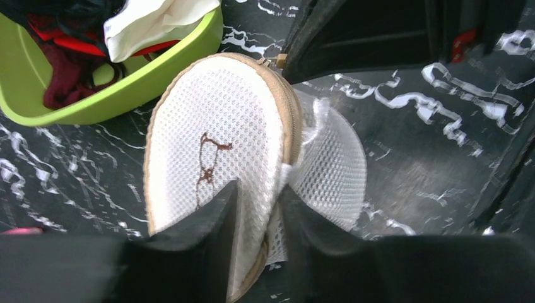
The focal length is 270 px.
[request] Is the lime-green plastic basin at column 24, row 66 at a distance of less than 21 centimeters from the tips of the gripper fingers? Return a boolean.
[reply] False
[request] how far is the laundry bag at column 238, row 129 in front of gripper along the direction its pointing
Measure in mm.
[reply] 26 millimeters more.
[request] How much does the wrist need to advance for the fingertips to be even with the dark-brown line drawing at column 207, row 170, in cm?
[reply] Around 1.9 centimeters to go.
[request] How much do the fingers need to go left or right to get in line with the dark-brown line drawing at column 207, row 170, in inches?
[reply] Maybe 1.3 inches left.
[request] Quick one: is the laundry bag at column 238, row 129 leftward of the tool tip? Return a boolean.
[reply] True
